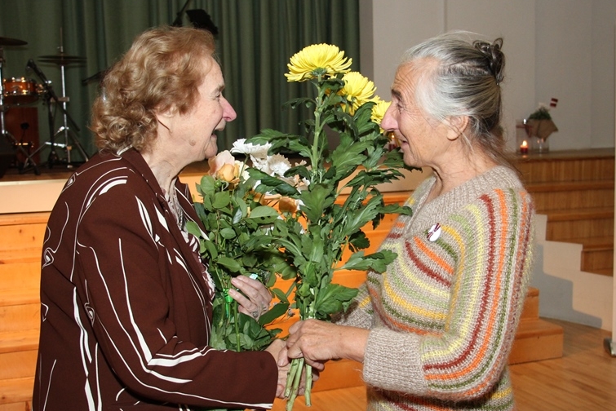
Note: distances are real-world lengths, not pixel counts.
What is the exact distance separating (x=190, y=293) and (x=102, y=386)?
23 centimetres

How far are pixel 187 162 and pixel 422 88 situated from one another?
0.51 m

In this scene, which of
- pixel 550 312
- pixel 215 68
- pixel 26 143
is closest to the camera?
pixel 215 68

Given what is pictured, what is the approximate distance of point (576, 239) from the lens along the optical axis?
18.4ft

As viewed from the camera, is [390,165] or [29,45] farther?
[29,45]

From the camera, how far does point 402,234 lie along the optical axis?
5.14 ft

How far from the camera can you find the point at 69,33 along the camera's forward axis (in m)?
7.37

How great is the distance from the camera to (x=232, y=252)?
1.42 metres

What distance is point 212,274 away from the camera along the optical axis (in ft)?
4.89

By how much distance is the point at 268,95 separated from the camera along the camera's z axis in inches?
314

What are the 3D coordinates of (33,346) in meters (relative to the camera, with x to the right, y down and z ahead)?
(-1.32, 0.68, 3.51)

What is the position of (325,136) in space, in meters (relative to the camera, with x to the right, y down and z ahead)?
(0.04, -0.14, 1.45)

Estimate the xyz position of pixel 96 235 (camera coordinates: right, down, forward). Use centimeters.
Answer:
(-36, 5, 123)

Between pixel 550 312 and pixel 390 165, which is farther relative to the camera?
pixel 550 312

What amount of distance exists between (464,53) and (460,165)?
222mm

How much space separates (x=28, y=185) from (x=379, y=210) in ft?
11.5

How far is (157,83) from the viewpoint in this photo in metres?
1.43

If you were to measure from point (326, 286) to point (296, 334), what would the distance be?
11 centimetres

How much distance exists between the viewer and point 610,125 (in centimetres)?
926

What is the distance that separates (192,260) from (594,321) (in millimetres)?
4404

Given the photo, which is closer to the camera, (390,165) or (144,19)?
(390,165)

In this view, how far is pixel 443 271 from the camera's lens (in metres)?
1.37

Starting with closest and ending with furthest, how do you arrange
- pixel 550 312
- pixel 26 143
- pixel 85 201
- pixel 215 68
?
pixel 85 201 < pixel 215 68 < pixel 550 312 < pixel 26 143
